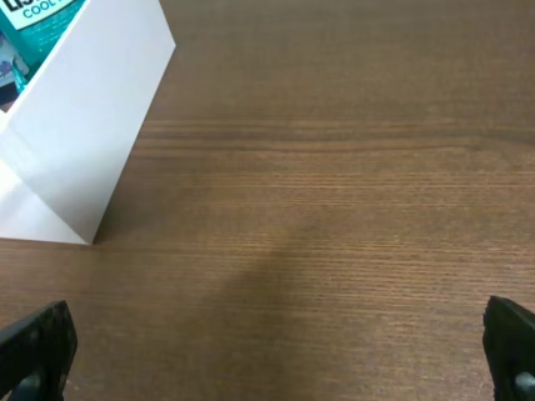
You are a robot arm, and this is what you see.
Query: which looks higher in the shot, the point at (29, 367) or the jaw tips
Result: the jaw tips
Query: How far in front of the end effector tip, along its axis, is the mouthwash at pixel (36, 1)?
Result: 20.1 centimetres
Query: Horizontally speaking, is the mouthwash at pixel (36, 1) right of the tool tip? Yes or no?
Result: no
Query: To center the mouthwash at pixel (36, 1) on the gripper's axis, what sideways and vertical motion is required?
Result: left: 14.7 centimetres, up: 6.5 centimetres
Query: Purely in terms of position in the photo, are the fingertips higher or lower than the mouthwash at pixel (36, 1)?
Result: lower
